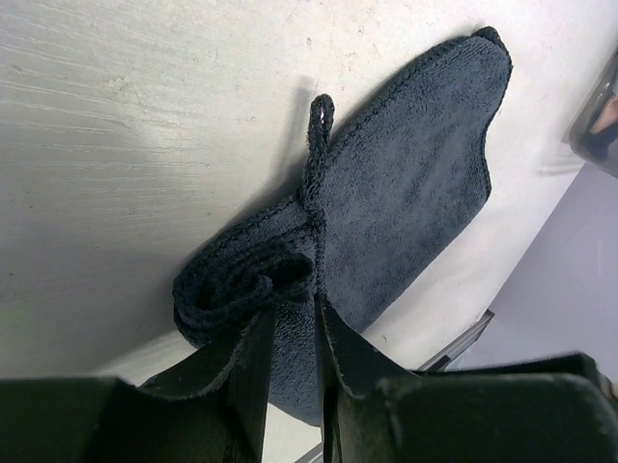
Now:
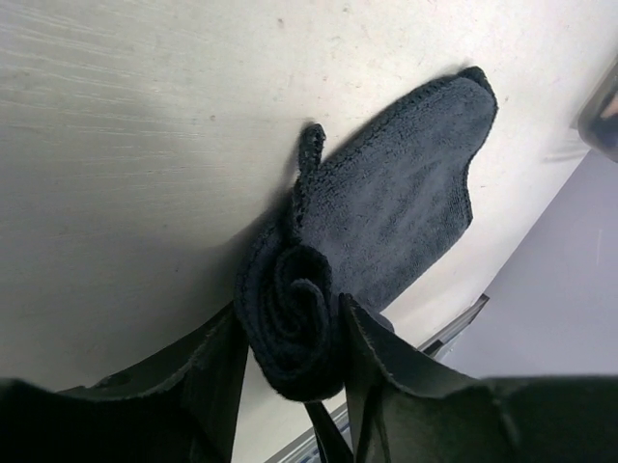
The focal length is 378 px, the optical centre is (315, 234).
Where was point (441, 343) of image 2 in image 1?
[449, 359]
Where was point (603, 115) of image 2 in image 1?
[592, 130]
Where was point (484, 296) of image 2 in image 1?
[489, 312]
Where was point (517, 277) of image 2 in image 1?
[521, 291]
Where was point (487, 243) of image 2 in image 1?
[489, 254]
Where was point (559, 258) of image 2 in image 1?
[562, 271]
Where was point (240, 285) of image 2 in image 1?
moved
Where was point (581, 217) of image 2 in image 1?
[581, 230]
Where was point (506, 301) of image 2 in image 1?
[512, 316]
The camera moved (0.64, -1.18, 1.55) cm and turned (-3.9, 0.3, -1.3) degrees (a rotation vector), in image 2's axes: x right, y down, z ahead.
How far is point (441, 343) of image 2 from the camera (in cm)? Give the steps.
Match in image 1: (449, 359)
Lens distortion: small
Without the rotation = (449, 359) rotated by (3.9, -0.3, 1.3) degrees = (442, 334)
Disparity in y = 334 - 343 = -9 px, too small to triangulate
Depth ≈ 61.9 cm
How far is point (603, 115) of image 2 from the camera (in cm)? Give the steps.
Match in image 1: (592, 130)
Lens distortion: small
Without the rotation = (592, 130) rotated by (3.9, -0.3, 1.3) degrees = (597, 109)
Disparity in x = 597 - 603 = -6 px, too small to triangulate
Depth ≈ 35.4 cm
